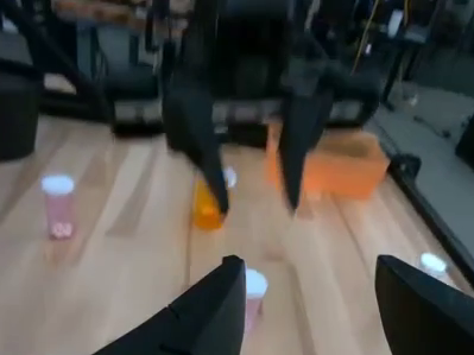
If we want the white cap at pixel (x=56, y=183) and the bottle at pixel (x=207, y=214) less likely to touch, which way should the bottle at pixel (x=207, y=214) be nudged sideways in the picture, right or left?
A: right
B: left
A
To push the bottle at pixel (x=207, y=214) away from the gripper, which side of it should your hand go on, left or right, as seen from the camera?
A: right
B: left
A
